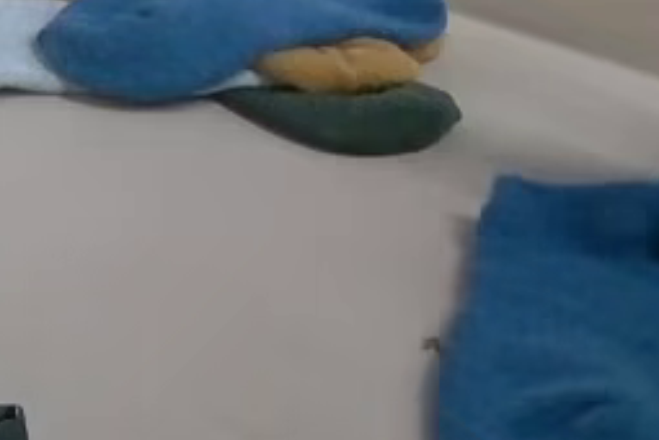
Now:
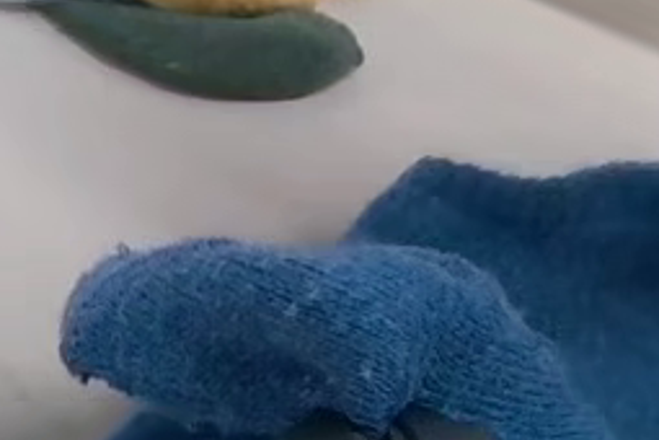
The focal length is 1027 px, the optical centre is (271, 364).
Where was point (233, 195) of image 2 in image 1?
[394, 223]
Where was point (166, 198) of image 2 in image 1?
[350, 229]
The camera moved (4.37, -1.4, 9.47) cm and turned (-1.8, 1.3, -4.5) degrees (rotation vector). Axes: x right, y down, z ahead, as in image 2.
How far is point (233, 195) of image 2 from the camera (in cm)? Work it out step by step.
Same point in image 1: (394, 223)
Lens distortion: small
Without the rotation = (394, 223) rotated by (1.8, -1.3, 4.5) degrees = (383, 200)
Disparity in x = 383 - 233 = 150 px
Pixels from centre = 383 - 271 = 112 px
Depth = (focal length * move right - pixels from centre * move ahead) / disparity = (1027 * 4.37 - 112 * 9.47) / 150 = (4487.99 - 1060.64) / 150 = 3427.35 / 150 = 22.8 cm
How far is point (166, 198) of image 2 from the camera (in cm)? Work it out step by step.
Same point in image 1: (350, 229)
Lens distortion: small
Without the rotation = (350, 229) rotated by (1.8, -1.3, 4.5) degrees = (339, 202)
Disparity in x = 339 - 166 = 173 px
Pixels from centre = 339 - 271 = 68 px
Depth = (focal length * move right - pixels from centre * move ahead) / disparity = (1027 * 4.37 - 68 * 9.47) / 173 = (4487.99 - 643.96) / 173 = 3844.03 / 173 = 22.2 cm
